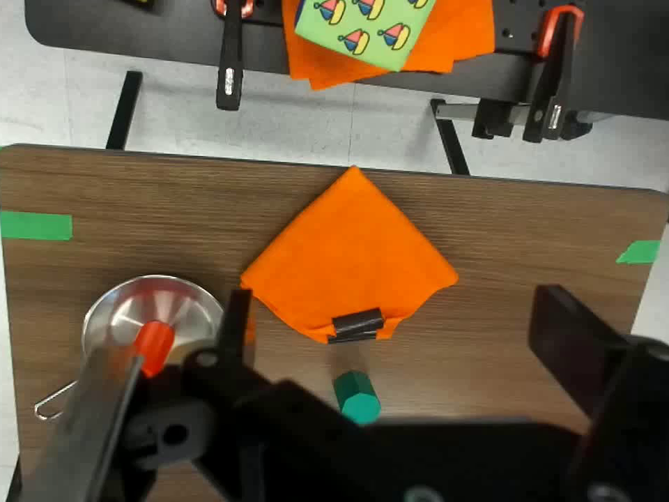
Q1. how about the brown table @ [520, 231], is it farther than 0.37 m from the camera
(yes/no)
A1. Yes.

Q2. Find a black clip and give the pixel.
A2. [357, 322]

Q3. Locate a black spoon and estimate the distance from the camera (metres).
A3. I can't answer that: there isn't a black spoon in the photo.

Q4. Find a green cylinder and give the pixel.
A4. [357, 398]

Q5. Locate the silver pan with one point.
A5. [155, 302]

